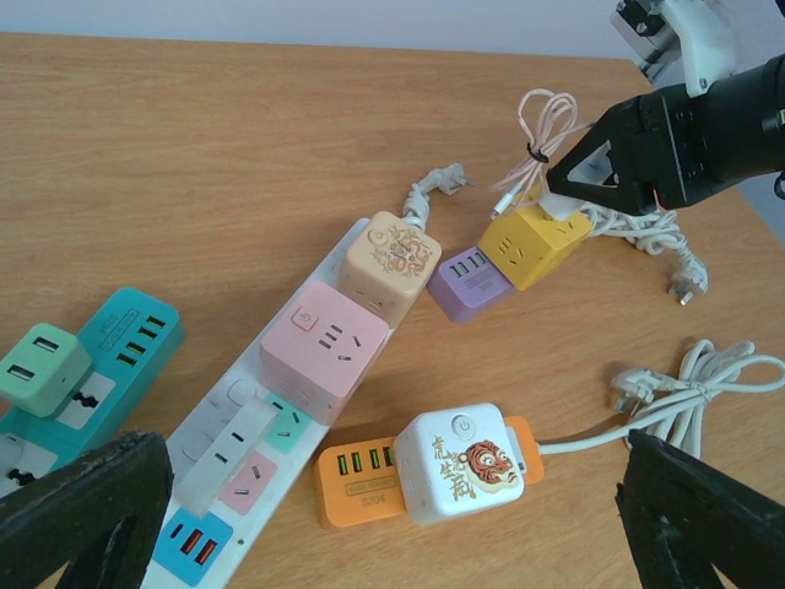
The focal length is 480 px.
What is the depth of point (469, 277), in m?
0.412
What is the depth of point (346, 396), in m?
0.277
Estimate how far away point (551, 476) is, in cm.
37.0
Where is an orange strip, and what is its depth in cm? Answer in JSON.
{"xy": [356, 486], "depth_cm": 30.2}
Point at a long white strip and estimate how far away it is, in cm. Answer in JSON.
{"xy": [233, 442], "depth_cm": 24.4}
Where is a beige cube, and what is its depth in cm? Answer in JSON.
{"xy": [390, 260], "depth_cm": 32.7}
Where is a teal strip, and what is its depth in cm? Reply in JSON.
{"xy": [117, 350], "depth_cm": 30.8}
